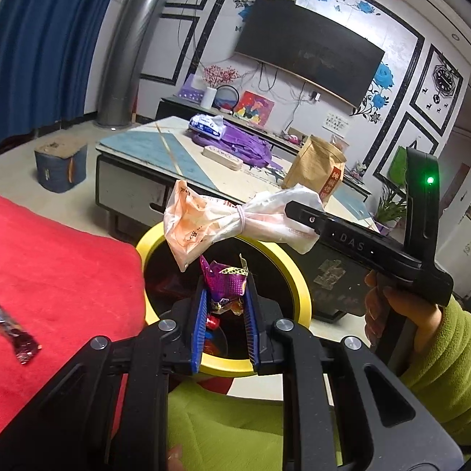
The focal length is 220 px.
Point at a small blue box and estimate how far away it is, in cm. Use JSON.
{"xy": [61, 161], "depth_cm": 88.3}
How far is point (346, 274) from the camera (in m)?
0.723
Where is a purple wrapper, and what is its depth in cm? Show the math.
Pixel: (226, 282)
Edges: (204, 280), (247, 271)
Apparent span = √((247 - 204)² + (280 - 271)²) = 44 px
Physical span ≈ 2.2 cm
Distance = focal length × physical span / apparent span = 220 × 2.2 / 44 = 11.0 cm
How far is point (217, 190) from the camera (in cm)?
66.7
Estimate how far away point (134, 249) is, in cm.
23.5
